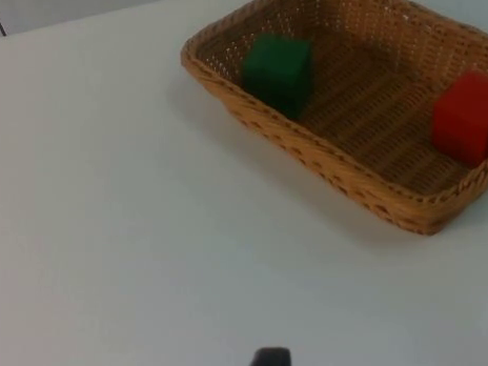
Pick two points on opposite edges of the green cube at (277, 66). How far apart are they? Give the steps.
Actual span ≈ 6.3 cm
Endpoints: (250, 51), (312, 87)
Apparent span = sqrt((312 - 250)^2 + (87 - 51)^2) = 72 px
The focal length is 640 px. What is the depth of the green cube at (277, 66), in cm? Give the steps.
Depth = focal length * actual span / apparent span = 640 * 6.3 / 72 = 56.0 cm
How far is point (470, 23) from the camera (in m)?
0.671
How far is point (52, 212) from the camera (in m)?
0.528
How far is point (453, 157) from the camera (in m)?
0.526
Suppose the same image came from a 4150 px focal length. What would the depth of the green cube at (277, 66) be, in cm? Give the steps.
Depth = focal length * actual span / apparent span = 4150 * 6.3 / 72 = 363.1 cm
